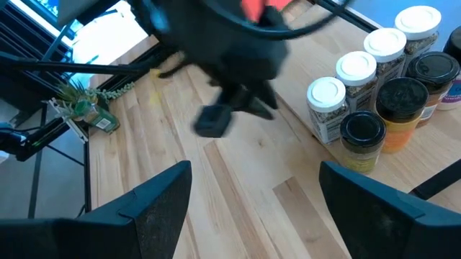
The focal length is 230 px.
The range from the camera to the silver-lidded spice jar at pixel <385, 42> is 27.9 cm.
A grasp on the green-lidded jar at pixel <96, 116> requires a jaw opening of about 5.3 cm.
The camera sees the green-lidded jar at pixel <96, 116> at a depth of 60.5 cm.
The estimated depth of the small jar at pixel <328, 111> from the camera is 28.4 cm.
